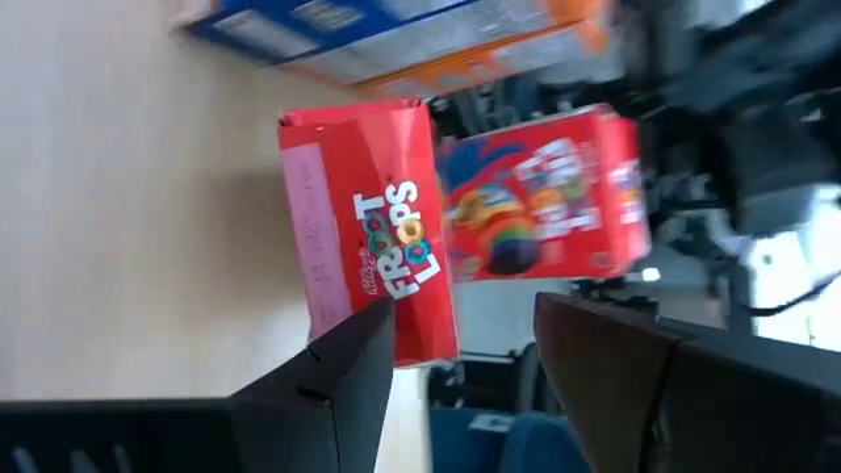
<question>How far is the red cereal box at (542, 179) from my fingertips? [centimetres] Round it. Just the number.</question>
<answer>10</answer>
